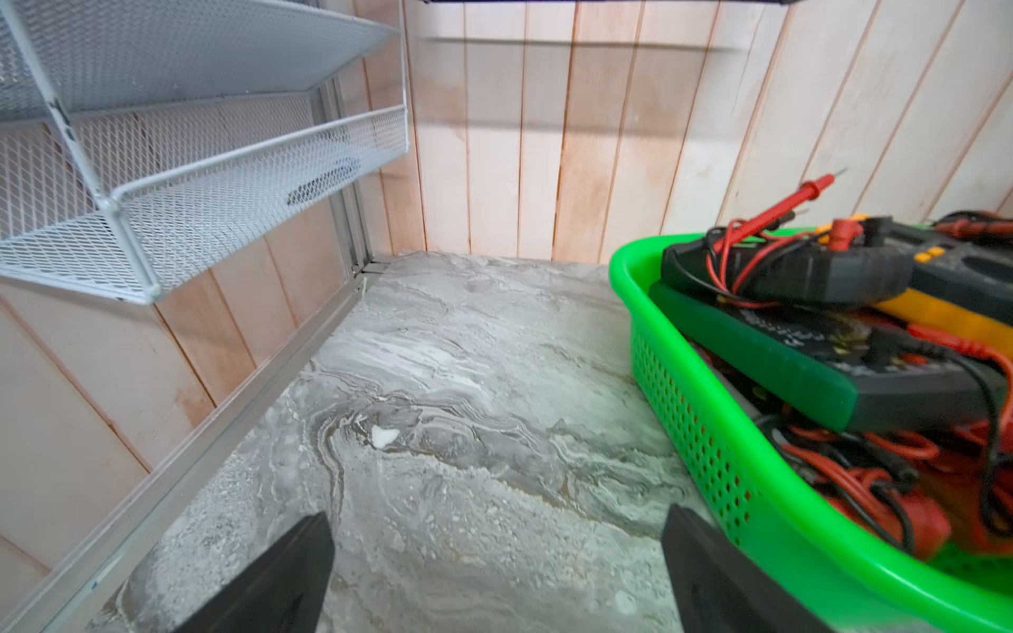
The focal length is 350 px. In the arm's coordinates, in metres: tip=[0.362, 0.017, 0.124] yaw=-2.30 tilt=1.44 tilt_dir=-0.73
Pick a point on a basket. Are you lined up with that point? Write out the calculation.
Basket: at (909, 596)
Spot straight below the gripper: below the image
Gap right in the image ≈ 0.119 m
Gap up in the image ≈ -0.007 m, ignoring height (the point only appears above the landing spot because of the viewpoint)
Image right, in the arm's axes = (cos(yaw), sin(yaw)) = (cos(-2.30), sin(-2.30)) = (-0.666, -0.746)
Image up, in the arm's axes = (-sin(yaw), cos(yaw)) = (0.746, -0.666)
Move = gap right × image right + gap up × image up = 0.119 × (-0.666, -0.746) + (-0.007) × (0.746, -0.666) = (-0.084, -0.084) m
Target = tip + move = (0.362, 0.017) + (-0.084, -0.084) = (0.278, -0.067) m
Distance to move = √((-0.084)² + (-0.084)²) = 0.119 m
Lined up (within 0.02 m)? 0.119 ≥ 0.02, so no
